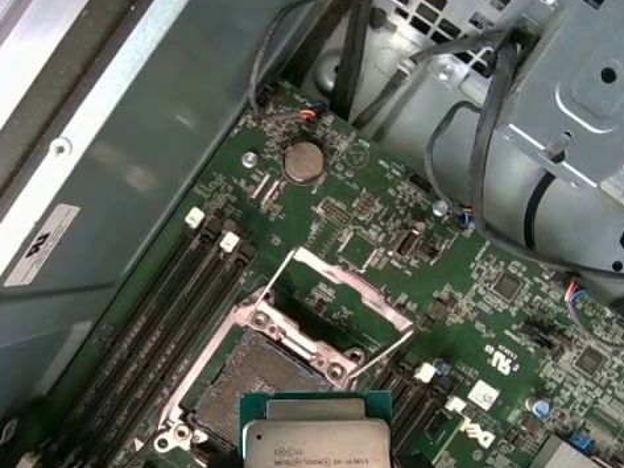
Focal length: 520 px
### What is the distance between the cpu cover at <358, 284> and point <148, 120>, measured point to point, in inches?
about 5.6 inches

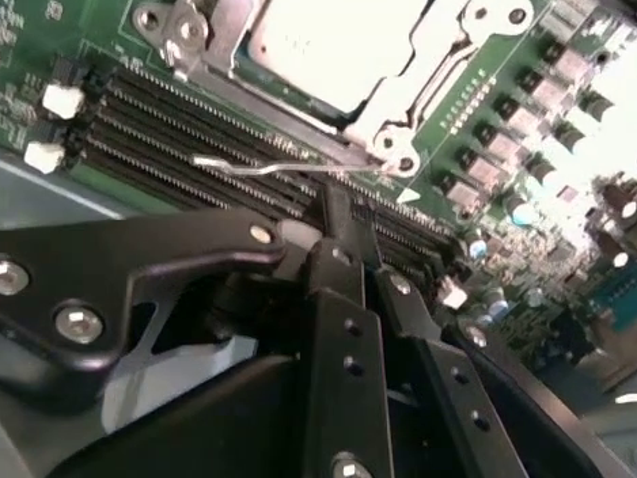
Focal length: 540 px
### What is the distance between point <103, 276> and the cpu cover at <463, 11>, measured point to point, in inches?
about 5.1 inches

